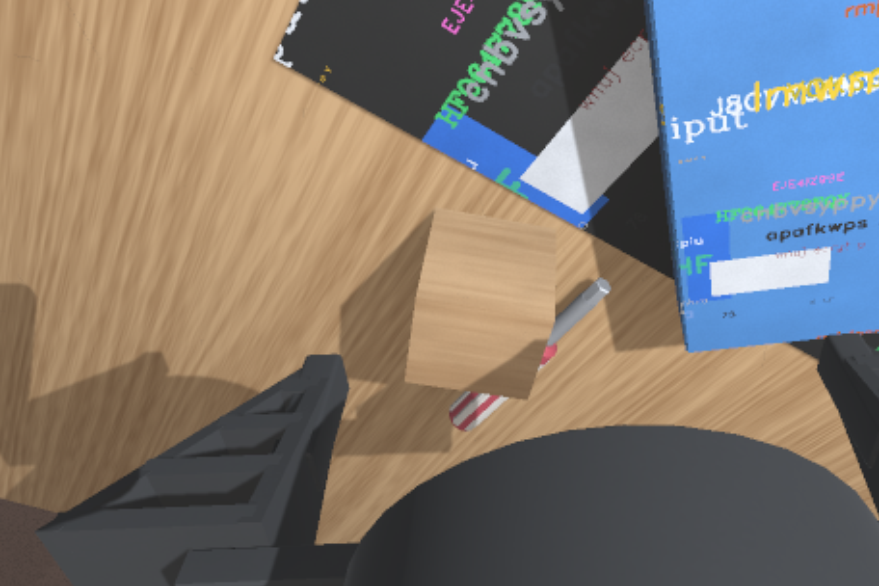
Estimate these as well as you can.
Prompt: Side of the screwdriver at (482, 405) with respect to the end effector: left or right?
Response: Left

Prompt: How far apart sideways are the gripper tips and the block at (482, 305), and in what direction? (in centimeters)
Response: Left by 2.6 centimeters

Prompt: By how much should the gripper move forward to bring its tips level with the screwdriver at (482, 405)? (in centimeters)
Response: 12.9 centimeters

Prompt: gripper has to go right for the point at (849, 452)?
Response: Yes

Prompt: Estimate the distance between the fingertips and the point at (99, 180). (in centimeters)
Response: 22.4 centimeters

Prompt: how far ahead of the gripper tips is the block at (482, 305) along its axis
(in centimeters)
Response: 8.2 centimeters

